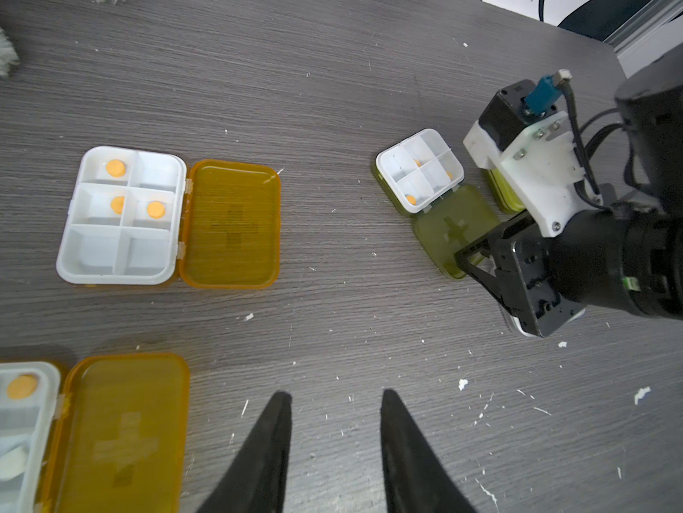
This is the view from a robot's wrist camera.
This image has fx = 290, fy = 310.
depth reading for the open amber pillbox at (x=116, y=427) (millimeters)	169
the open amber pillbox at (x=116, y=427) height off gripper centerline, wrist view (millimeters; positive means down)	77
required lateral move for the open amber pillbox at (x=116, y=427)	left
